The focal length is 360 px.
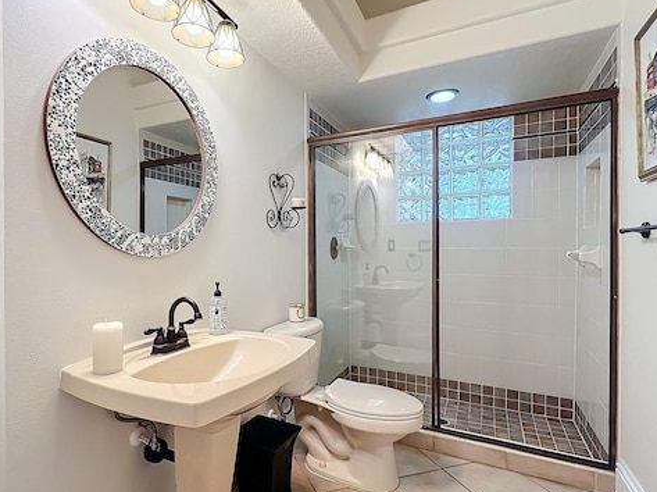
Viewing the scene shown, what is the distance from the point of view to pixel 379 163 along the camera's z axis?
9.05 feet

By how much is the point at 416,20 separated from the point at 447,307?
1949 millimetres

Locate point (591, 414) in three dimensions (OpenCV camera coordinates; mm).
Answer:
(1523, 986, 2111)

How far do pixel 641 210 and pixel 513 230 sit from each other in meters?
1.14

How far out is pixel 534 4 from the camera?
1.84 m

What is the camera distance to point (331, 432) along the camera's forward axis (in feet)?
6.14

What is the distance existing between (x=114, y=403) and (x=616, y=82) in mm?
2457

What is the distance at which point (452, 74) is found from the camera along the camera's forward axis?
2.18 metres

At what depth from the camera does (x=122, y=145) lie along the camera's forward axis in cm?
121

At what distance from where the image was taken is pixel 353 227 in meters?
2.85

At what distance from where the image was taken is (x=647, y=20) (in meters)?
1.37

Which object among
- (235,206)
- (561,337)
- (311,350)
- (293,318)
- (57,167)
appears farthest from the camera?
(561,337)

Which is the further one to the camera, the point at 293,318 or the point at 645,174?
the point at 293,318

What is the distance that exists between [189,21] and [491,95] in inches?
80.6

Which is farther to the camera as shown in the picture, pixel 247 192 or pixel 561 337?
pixel 561 337

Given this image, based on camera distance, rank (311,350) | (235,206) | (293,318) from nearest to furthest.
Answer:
(311,350) < (235,206) < (293,318)

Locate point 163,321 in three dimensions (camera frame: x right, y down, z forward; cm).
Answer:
(-62, 29, 132)

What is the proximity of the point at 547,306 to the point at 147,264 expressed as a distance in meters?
2.56

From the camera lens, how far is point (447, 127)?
91.0 inches

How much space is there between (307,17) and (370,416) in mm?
1836

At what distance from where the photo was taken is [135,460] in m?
1.20

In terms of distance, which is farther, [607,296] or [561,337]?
[561,337]

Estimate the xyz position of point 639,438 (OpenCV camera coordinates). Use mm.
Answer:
(1276, 794, 1496)
